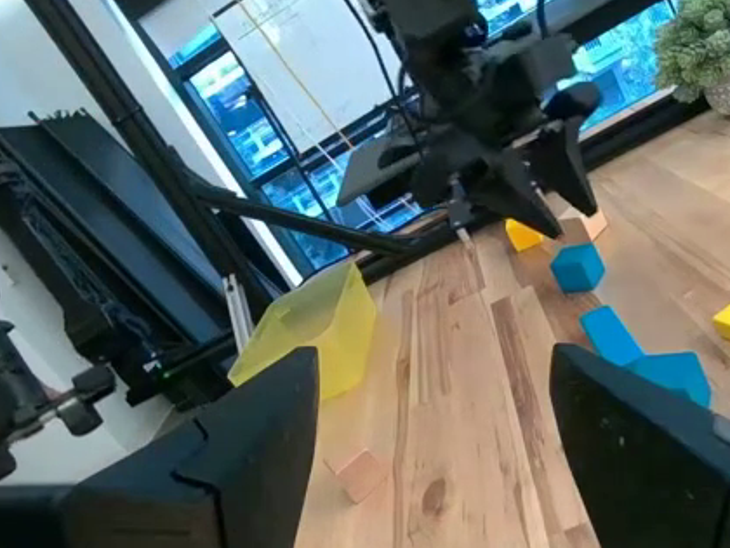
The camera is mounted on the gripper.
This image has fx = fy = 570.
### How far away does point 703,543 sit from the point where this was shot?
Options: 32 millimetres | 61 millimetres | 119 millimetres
61 millimetres

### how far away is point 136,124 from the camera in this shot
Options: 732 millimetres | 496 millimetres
732 millimetres

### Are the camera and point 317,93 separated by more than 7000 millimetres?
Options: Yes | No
No

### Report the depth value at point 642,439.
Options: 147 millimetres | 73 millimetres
73 millimetres

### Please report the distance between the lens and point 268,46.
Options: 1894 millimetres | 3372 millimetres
3372 millimetres

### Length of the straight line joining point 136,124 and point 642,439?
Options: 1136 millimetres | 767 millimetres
767 millimetres

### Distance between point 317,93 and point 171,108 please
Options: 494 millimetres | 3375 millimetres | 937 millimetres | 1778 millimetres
937 millimetres

